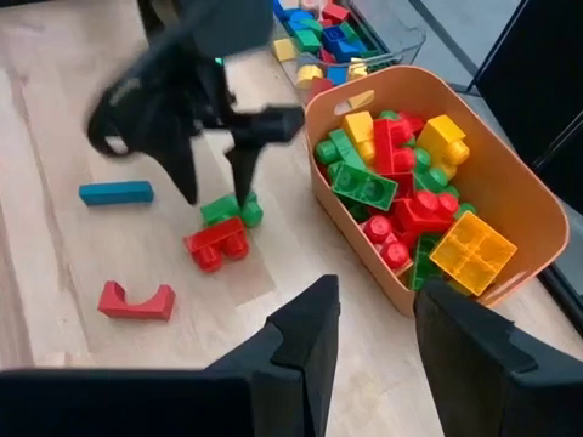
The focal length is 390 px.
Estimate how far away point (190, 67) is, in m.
0.30
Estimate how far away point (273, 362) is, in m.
0.06
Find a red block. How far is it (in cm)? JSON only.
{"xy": [221, 240], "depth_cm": 42.7}
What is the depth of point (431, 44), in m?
2.02
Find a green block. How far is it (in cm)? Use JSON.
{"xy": [361, 186], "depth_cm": 41.9}
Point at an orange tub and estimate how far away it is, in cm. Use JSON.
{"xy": [496, 183], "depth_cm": 45.4}
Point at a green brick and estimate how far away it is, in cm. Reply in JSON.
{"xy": [307, 41], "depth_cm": 58.2}
